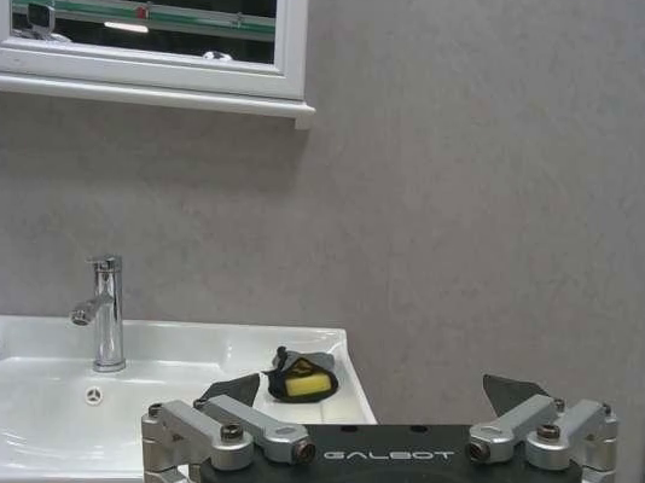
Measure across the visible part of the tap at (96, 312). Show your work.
True span ≈ 18.6 cm
Endpoints: (94, 258), (99, 371)
Span in pixels = √((99 − 94)² + (371 − 258)²) = 113 px
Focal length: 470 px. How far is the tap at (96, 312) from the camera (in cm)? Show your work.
Distance from the camera = focal length × true span ÷ span in pixels = 470 × 18.6 ÷ 113 = 77.4 cm
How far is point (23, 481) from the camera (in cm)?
37.7
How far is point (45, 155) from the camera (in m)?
0.78
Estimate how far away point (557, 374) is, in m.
0.94
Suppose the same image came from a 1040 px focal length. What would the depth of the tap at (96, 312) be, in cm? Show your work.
Distance from the camera = focal length × true span ÷ span in pixels = 1040 × 18.6 ÷ 113 = 171.2 cm
